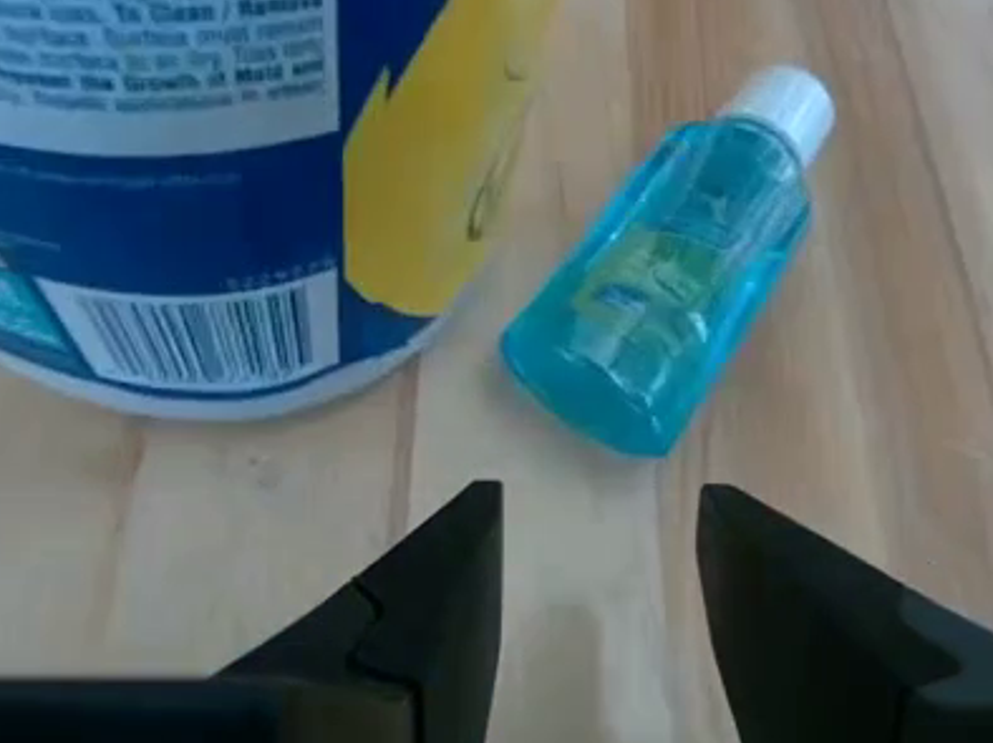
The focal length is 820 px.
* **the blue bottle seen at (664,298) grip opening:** 3.4 centimeters
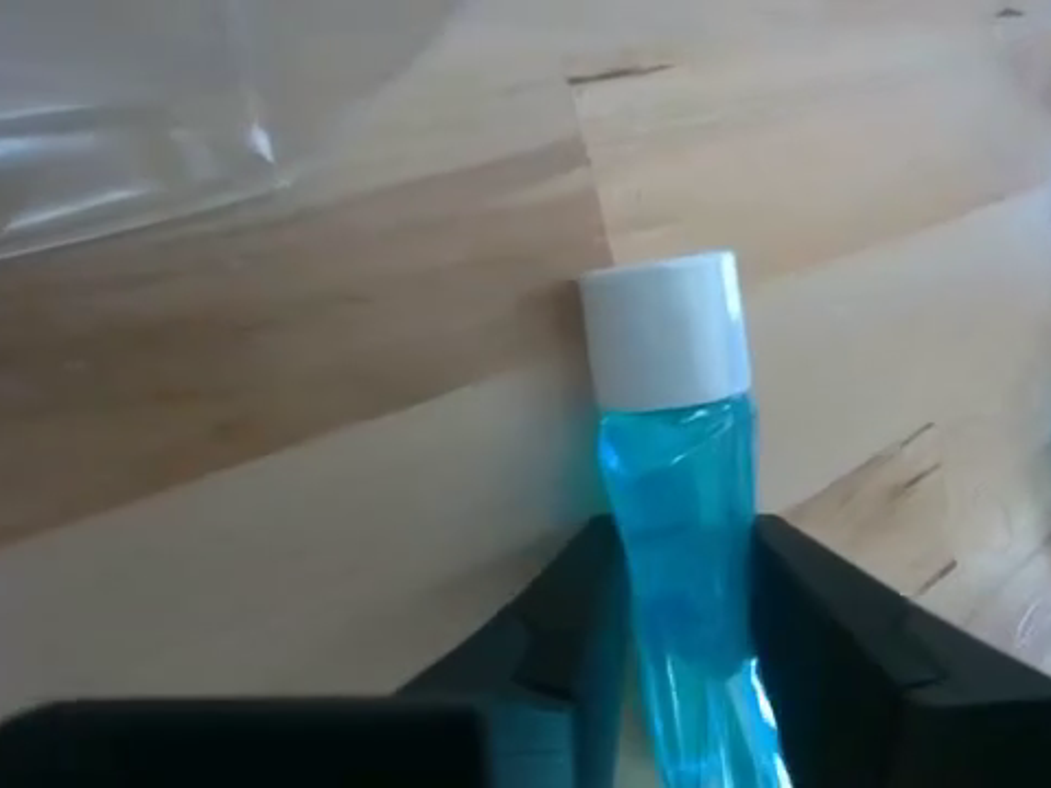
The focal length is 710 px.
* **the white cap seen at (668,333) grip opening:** 1.9 centimeters
